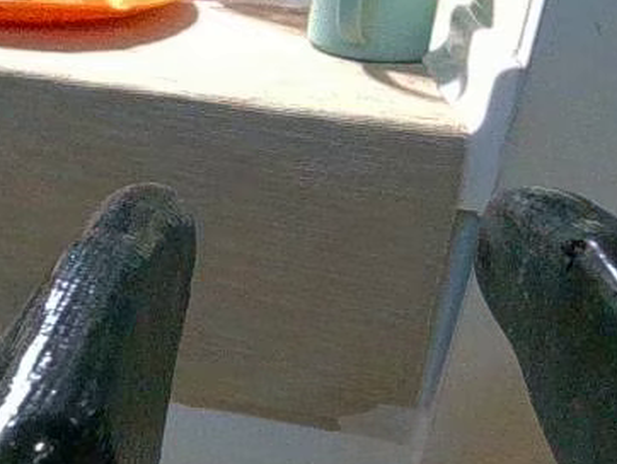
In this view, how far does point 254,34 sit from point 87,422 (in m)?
0.40

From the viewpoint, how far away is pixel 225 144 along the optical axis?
1.048ft

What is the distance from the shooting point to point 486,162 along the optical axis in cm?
30.8

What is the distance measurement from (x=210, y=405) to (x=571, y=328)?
351mm

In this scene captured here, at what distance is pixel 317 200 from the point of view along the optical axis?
0.33 metres

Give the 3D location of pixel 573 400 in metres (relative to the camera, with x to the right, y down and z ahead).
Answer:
(0.030, 0.019, 0.081)

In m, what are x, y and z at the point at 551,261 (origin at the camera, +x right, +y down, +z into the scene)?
(0.028, 0.003, 0.083)

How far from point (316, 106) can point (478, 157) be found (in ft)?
0.25

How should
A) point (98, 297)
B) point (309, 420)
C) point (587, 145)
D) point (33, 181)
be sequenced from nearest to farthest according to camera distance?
1. point (98, 297)
2. point (587, 145)
3. point (33, 181)
4. point (309, 420)

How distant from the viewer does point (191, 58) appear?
1.200 ft

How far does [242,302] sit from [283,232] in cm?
4.9

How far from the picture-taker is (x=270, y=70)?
14.24 inches

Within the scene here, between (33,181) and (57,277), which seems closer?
(57,277)

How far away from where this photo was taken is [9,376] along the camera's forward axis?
0.200 ft

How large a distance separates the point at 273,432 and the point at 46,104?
0.22 meters

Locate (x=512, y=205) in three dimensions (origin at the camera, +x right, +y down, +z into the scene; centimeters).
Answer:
(2.7, -0.4, 9.4)

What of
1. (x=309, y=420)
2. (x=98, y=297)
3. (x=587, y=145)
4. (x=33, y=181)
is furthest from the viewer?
(x=309, y=420)

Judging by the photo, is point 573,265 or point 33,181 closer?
point 573,265

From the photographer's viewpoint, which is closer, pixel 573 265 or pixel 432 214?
pixel 573 265

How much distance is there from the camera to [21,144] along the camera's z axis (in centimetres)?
33.1

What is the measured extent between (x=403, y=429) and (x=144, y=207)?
340mm

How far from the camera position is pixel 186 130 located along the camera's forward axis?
31.8cm

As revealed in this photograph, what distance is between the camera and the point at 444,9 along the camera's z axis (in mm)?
481
